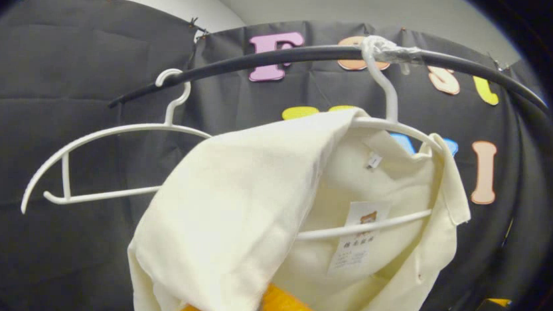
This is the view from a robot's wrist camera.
How much further away from here is the spot at pixel column 216, row 134 than the spot at pixel column 287, row 167?

88.3cm.

camera distance: the spot at pixel column 241, row 186 less than the spot at pixel column 215, row 94? Return a boolean.

True

What's the distance to the spot at pixel column 214, row 298 from the camera position?

7.6cm.

Judging from the image, how far is the spot at pixel column 208, row 309 from the spot at pixel column 241, row 186?

8.2cm.

Estimate how far from the lens the spot at pixel column 208, row 309 is.

7.2cm.

Measure the straight-line distance from the spot at pixel column 216, row 134 to the spot at pixel column 105, row 262.

87.8cm.

Need depth of the spot at pixel column 105, row 262 from the camera.

56.7cm.

Please give distance of the spot at pixel column 215, row 94 from the spot at pixel column 287, row 167.

104.6cm.

